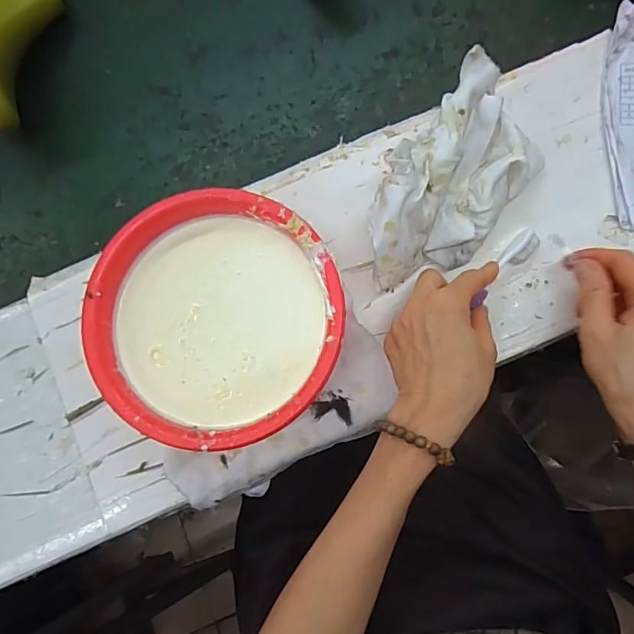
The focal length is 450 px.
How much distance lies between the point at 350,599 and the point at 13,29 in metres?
0.607

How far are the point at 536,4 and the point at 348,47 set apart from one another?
0.198 meters

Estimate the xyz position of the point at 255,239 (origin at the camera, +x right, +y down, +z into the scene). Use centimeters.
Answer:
(-4.7, -6.0, 36.7)

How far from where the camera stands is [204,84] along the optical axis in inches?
20.07

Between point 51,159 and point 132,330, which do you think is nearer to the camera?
point 132,330

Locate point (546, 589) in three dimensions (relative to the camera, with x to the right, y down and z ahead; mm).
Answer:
(189, 224, 345)

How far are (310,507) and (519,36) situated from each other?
0.517 metres

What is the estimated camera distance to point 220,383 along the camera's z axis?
0.351 meters

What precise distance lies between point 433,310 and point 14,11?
51.8 cm

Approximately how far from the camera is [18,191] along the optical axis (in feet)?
1.677

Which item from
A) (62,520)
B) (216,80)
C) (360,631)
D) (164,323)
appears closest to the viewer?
(360,631)

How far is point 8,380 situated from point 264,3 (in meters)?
0.466

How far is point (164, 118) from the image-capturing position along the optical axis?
50.4 cm

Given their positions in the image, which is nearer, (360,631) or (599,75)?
(360,631)

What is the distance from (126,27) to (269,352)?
0.428 meters

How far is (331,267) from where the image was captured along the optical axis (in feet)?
1.116

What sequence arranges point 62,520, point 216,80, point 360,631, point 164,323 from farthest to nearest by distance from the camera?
1. point 216,80
2. point 62,520
3. point 164,323
4. point 360,631

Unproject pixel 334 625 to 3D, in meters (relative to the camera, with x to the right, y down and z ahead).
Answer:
(0.012, 0.200, 0.281)

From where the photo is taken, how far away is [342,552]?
0.290 m

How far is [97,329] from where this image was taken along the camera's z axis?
1.174 feet

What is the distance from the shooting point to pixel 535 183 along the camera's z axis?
15.89 inches

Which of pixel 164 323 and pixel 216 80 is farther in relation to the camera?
pixel 216 80

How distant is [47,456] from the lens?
41.3 centimetres
